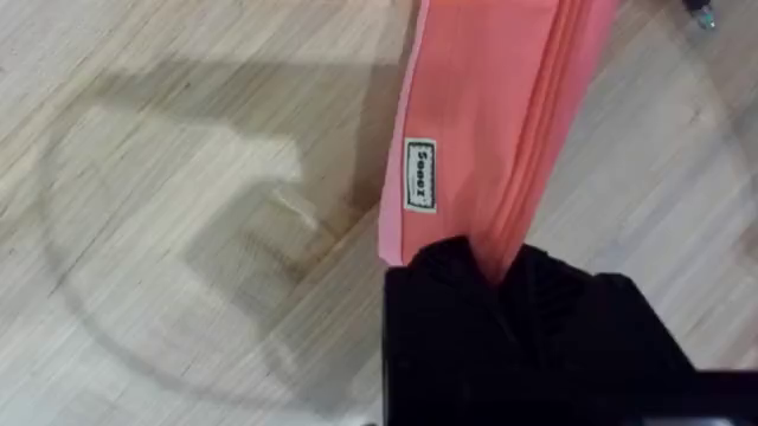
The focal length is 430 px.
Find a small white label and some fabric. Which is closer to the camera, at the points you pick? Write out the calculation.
Small white label: pixel (419, 147), depth ~ 19.6 cm
Fabric: pixel (503, 55), depth ~ 17.3 cm
Depths: 17.3 < 19.6
Answer: fabric
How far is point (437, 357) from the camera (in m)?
0.13
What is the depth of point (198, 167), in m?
0.23
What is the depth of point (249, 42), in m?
0.23
